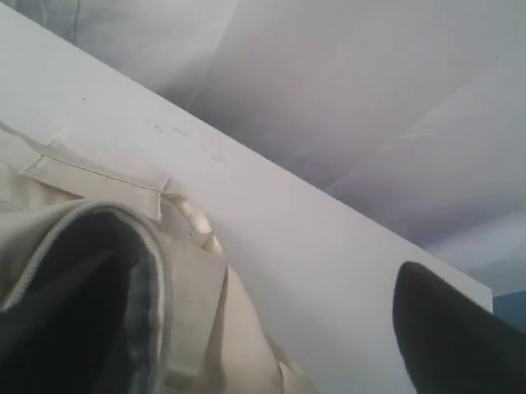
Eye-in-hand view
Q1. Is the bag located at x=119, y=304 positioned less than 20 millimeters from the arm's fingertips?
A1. No

